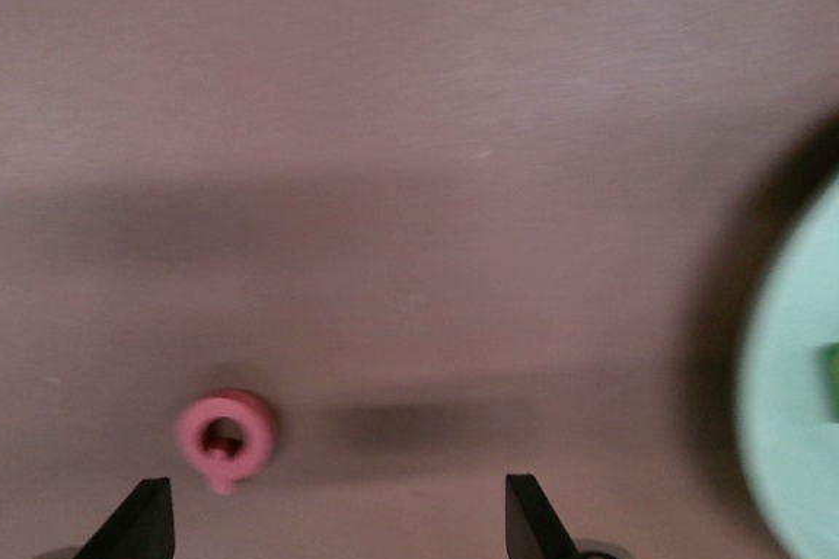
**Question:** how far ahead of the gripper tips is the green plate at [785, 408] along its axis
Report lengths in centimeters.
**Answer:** That'd be 2.7 cm.

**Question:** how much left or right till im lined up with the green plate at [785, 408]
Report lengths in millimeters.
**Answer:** About 151 mm right.

